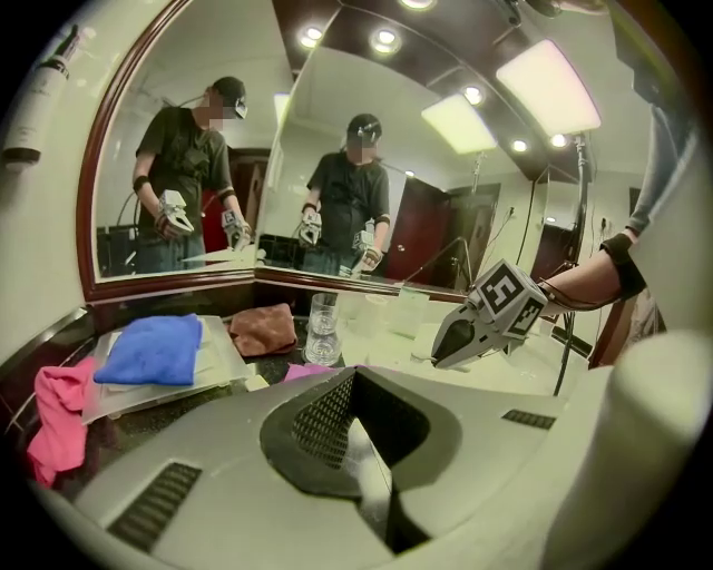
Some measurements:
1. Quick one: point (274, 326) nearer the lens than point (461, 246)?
yes
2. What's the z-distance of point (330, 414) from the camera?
approx. 0.069 m
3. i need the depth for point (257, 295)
approx. 0.421 m
